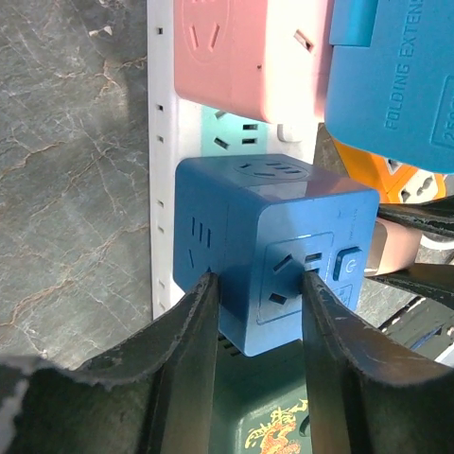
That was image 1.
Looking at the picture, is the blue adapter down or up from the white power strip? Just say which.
down
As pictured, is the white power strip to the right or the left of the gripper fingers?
left
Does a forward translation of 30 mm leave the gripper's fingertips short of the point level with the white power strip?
Yes.
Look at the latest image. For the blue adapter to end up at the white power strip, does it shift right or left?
left
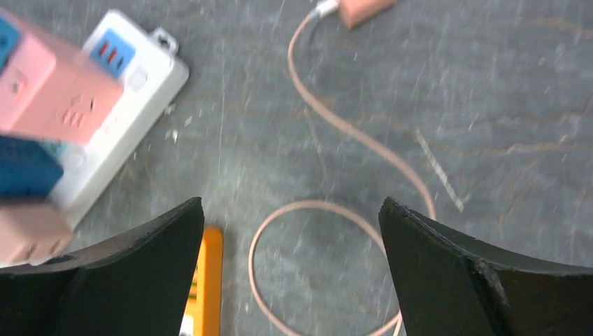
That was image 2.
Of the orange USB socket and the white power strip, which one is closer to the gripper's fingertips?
orange USB socket
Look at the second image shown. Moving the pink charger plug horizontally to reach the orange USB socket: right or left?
right
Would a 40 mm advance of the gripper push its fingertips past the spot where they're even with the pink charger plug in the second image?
No.
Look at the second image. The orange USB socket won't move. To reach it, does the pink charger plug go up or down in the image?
down
